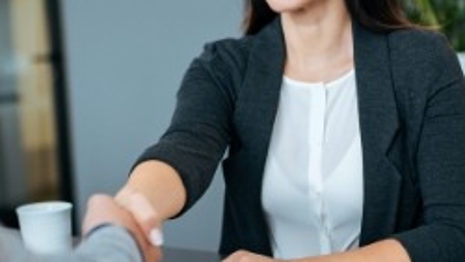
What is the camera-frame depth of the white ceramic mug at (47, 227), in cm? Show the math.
Edge pixels: (19, 227), (72, 227)
Physical size across the view ≈ 7.9 cm
Size in the image = 72 - 19 = 53 px
Focal length ≈ 1000 px
Distance from the camera = focal length · physical size / size in the image = 1000 · 7.9 / 53 = 149.1 cm
